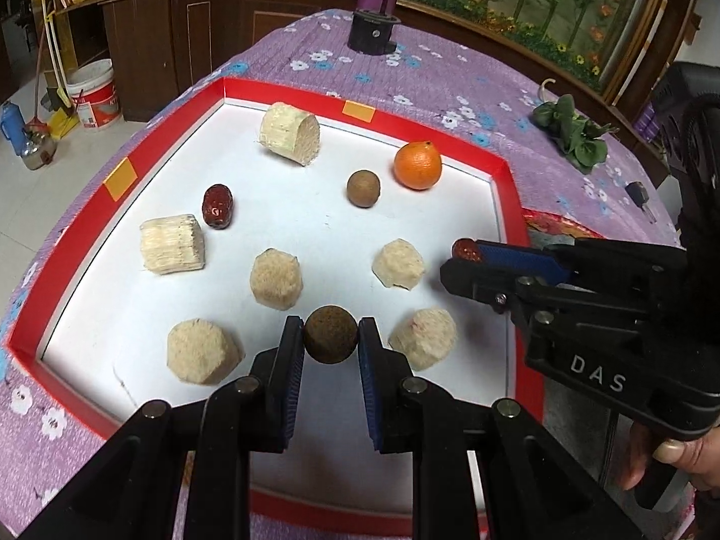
Question: On the image's horizontal axis, does the red-rimmed white tray near (x=511, y=187) fall left or right of the brown round fruit near (x=363, y=188)?
[a] right
[b] left
Answer: a

Question: Horizontally in the photo, is the path from the black holder near (x=375, y=31) to the red-rimmed white tray near (x=511, y=187) to the right or to the left?
[a] left
[b] right
Answer: b

Question: Is the brown round fruit near (x=363, y=188) less wide than 10 millimetres?
[a] No
[b] Yes
Answer: a

Question: To get to the red date, must the red-rimmed white tray near (x=511, y=187) move right or left in the picture?
[a] right
[b] left
Answer: b

Question: Assuming the black holder near (x=375, y=31) stays put, should the red-rimmed white tray near (x=511, y=187) be carried down or up in the picture to reach it?
[a] up
[b] down
Answer: a

